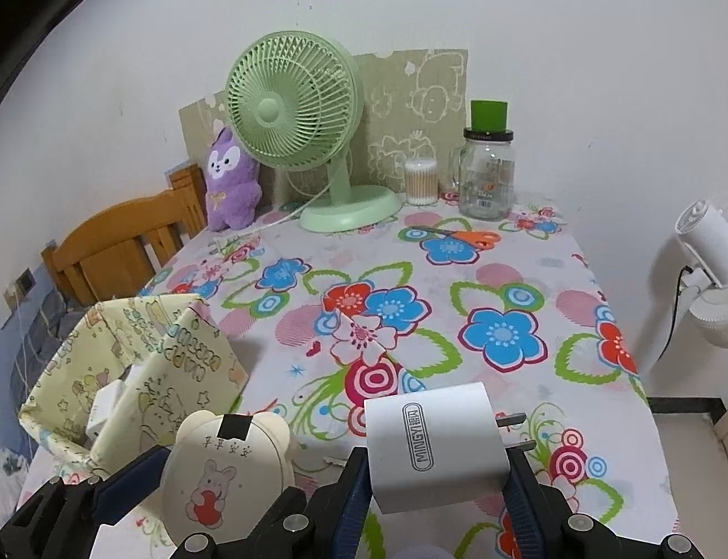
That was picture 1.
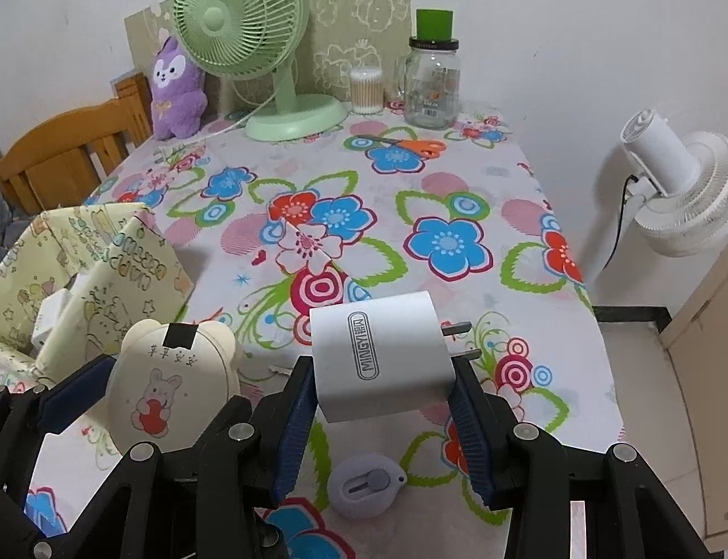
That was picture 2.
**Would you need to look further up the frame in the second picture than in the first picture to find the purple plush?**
yes

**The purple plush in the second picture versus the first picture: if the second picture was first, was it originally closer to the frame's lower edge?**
no

